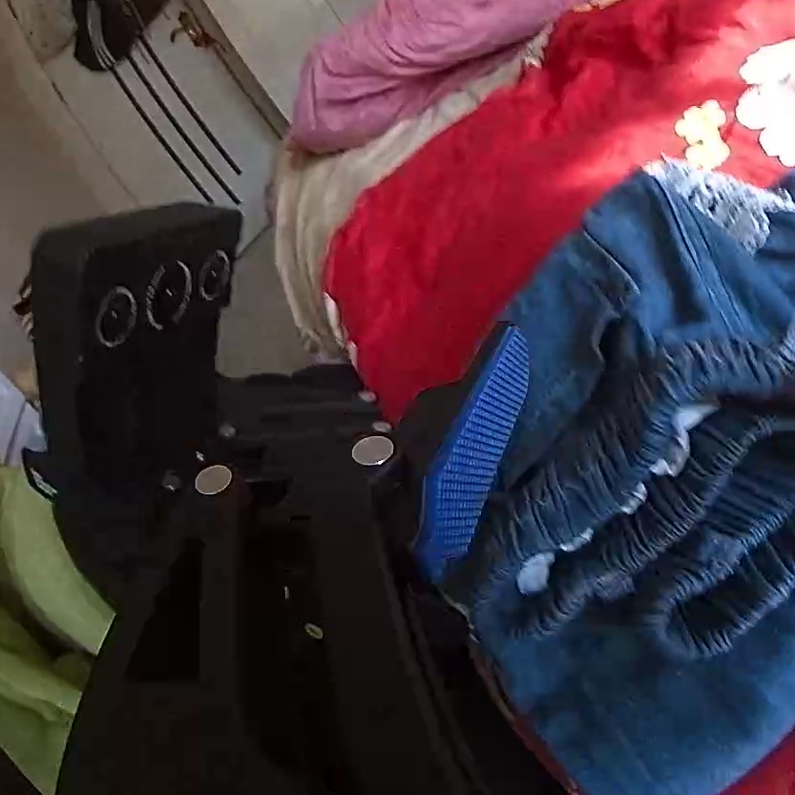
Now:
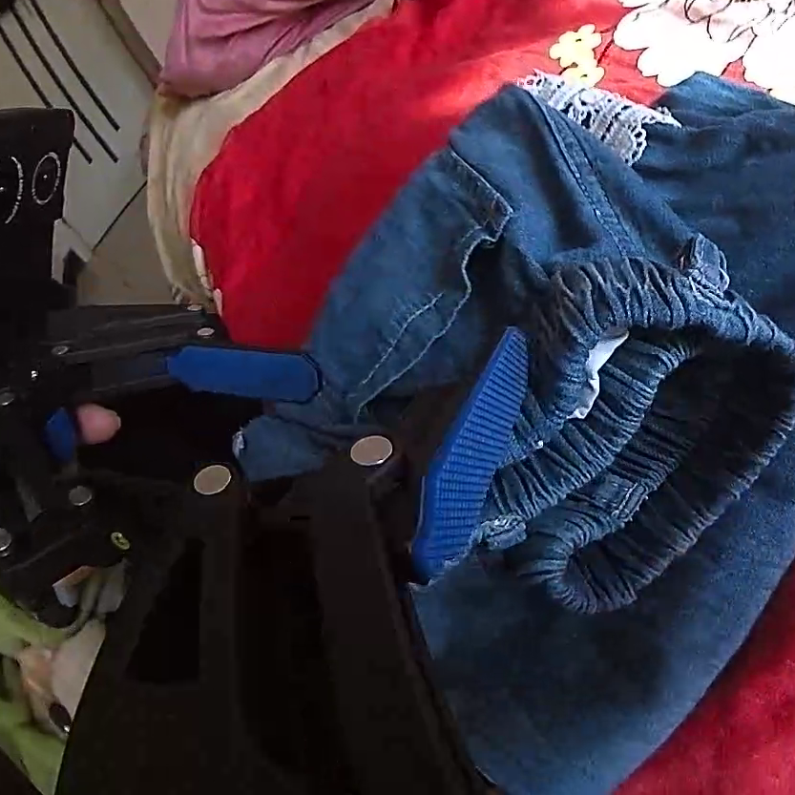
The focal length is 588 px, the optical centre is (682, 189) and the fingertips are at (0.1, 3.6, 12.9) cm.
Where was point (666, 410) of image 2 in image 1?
[768, 474]
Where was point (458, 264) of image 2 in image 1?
[592, 341]
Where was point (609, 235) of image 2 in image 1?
[719, 313]
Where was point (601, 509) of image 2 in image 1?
[702, 564]
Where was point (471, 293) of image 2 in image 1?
[604, 367]
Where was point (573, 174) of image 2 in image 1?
[692, 257]
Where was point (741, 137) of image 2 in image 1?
out of view
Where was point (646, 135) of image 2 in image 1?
[769, 221]
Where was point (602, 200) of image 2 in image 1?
[716, 282]
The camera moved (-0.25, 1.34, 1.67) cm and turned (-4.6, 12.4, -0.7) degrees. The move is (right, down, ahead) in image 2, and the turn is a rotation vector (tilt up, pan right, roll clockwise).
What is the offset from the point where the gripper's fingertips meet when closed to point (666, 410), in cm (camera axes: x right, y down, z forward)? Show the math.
Match in image 1: (768, 474)
Lens distortion: too large to triangulate
Estimated depth ≈ 13.2 cm
Right of the camera ≈ -0.4 cm
Down from the camera ≈ 5.2 cm
From the fingertips = (right, down, depth) − fingertips = (-0.4, 5.2, 13.2) − (0.1, 3.6, 12.9) = (-0.5, 1.6, 0.3) cm
Between the fingers? maybe
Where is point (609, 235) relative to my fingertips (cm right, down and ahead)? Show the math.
Match in image 1: (719, 313)
Lens distortion: too large to triangulate
Estimated depth ≈ 16.4 cm
Right of the camera = (x − centre x) × depth ÷ focal length = (609 − 682) × 16.4 ÷ 588 = -2.0 cm
Down from the camera = (y − centre y) × depth ÷ focal length = (235 − 189) × 16.4 ÷ 588 = 1.3 cm
From the fingertips = (right, down, depth) − fingertips = (-2.0, 1.3, 16.4) − (0.1, 3.6, 12.9) = (-2.1, -2.3, 3.5) cm
Between the fingers? no
